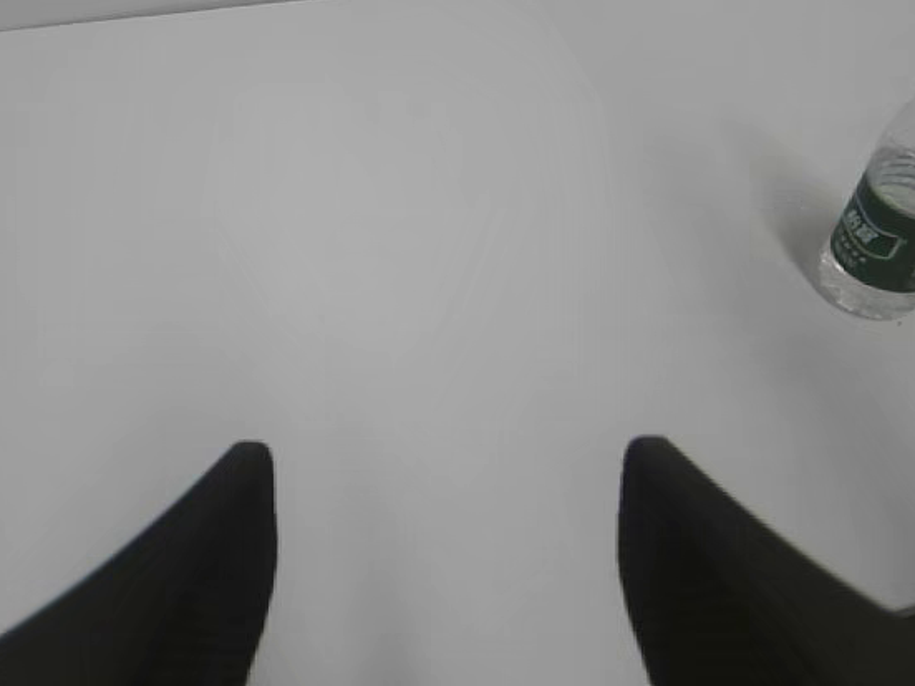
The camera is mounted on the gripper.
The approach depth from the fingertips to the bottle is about 303 mm.
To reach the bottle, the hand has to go right.
